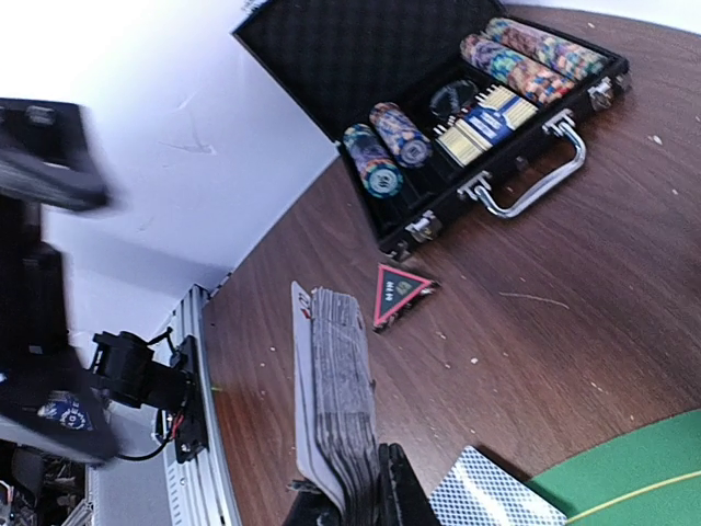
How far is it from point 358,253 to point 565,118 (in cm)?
24.3

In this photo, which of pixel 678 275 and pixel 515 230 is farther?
pixel 515 230

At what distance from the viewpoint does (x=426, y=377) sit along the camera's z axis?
27.2 cm

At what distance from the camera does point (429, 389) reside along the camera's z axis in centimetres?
26.4

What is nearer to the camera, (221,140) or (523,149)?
(523,149)

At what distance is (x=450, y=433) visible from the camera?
0.236m

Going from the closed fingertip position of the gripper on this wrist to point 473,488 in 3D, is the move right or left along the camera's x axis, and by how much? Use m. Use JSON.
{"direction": "right", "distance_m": 0.074}

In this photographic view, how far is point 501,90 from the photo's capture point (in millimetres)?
323

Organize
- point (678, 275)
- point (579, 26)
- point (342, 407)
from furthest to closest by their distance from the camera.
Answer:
point (579, 26)
point (678, 275)
point (342, 407)

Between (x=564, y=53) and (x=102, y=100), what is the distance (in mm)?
573

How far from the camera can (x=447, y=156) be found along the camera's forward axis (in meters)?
0.343

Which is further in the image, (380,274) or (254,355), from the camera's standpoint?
(254,355)

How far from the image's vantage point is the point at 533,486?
0.592ft

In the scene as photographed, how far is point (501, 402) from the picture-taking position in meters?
0.225

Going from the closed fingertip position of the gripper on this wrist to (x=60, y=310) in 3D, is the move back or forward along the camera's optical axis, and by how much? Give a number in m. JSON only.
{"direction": "forward", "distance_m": 0.046}

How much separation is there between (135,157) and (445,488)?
1.844ft

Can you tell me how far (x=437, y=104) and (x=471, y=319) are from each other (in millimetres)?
269

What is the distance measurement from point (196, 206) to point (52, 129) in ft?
1.590

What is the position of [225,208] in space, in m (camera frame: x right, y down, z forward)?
(-0.211, -0.082, 0.573)

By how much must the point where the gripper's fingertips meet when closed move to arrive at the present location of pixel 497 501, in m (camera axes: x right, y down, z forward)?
(0.086, 0.094, 0.093)

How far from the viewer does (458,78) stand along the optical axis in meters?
0.407

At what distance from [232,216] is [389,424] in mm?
436

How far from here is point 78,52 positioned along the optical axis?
1.168 ft

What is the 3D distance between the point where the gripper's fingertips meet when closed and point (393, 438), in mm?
190

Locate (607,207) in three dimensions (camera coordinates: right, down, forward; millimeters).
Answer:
(191, -40, 236)

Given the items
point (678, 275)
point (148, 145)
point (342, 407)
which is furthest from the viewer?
point (148, 145)

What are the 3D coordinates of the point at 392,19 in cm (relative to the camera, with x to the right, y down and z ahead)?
(4.7, -30.3, 40.1)
